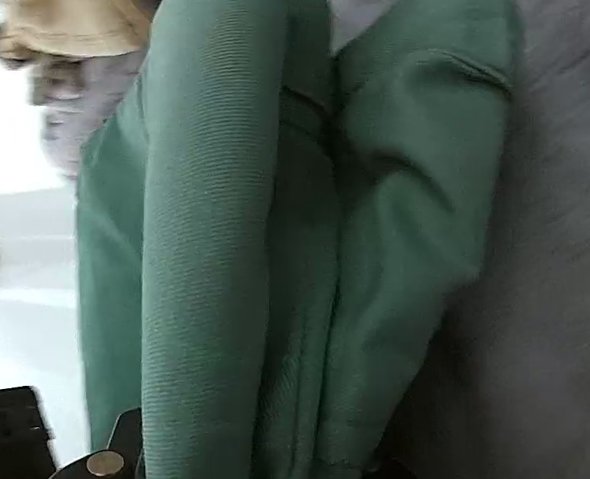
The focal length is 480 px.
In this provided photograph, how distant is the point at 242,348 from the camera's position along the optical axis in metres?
0.063

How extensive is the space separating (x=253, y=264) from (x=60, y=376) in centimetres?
157.1

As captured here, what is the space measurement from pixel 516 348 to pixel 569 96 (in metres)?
0.056

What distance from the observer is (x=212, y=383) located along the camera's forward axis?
0.061 m

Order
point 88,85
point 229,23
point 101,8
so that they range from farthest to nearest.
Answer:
point 88,85 → point 101,8 → point 229,23

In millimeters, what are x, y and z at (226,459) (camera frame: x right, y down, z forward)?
(-9, 31, 62)

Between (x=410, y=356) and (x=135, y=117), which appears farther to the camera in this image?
(x=135, y=117)

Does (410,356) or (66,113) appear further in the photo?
(66,113)

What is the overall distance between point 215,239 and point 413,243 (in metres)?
0.031

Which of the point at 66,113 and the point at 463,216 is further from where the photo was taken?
the point at 66,113

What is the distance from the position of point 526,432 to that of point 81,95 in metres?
0.618

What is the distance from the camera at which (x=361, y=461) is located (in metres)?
0.074

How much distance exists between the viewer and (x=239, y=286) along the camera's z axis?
62 mm

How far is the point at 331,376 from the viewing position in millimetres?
73

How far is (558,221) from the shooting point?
0.094 m

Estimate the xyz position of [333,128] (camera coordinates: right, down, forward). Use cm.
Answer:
(0.7, -2.0, 8.5)

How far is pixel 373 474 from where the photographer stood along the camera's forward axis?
82 mm

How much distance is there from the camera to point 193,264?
61 mm

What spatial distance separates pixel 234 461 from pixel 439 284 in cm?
4.1

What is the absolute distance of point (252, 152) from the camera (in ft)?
0.202

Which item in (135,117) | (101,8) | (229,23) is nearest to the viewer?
(229,23)

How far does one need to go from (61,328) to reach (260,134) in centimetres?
159.4

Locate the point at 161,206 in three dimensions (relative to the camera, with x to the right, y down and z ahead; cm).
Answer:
(-1.8, -0.4, 6.3)
